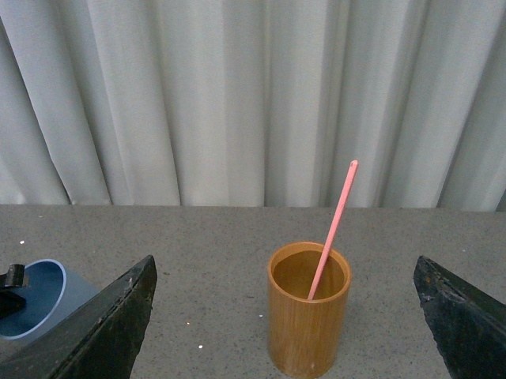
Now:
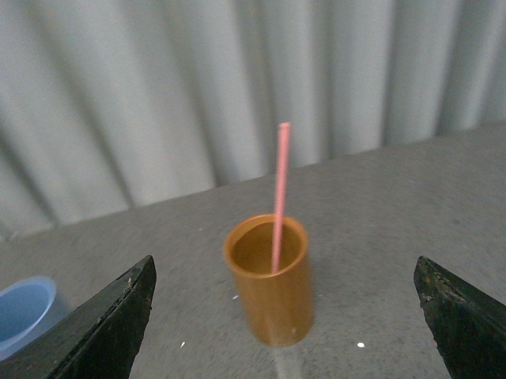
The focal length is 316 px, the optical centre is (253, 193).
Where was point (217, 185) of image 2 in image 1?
[264, 205]
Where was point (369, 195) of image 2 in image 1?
[415, 252]
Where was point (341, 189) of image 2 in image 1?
[387, 239]
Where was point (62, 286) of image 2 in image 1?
[104, 259]
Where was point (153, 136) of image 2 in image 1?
[219, 144]
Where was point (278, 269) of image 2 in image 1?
[314, 298]
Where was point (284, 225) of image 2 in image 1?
[329, 257]
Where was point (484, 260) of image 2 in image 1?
out of view
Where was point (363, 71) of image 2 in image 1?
[435, 129]
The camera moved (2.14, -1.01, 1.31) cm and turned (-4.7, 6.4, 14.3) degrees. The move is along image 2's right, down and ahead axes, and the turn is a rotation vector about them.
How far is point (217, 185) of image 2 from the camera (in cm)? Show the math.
In image 1: (264, 205)
Lens distortion: small
With the camera's turn undone = (264, 205) rotated by (4.7, -6.4, -14.3) degrees = (228, 181)
Parallax in x = 228 - 217 = 11 px
Pixels from centre = 228 - 253 = -25 px
Depth = (focal length * move right - pixels from centre * move ahead) / parallax = (316 * 2.14 - (-25) * 1.31) / 11 = (676.24 - (-32.75)) / 11 = 708.99 / 11 = 64.5 cm
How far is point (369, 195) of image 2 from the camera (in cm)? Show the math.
In image 1: (415, 252)
Lens distortion: small
With the camera's turn undone = (415, 252) rotated by (4.7, -6.4, -14.3) degrees = (378, 188)
Parallax in x = 378 - 369 = 9 px, too small to triangulate
Estimated depth: about 54.6 cm
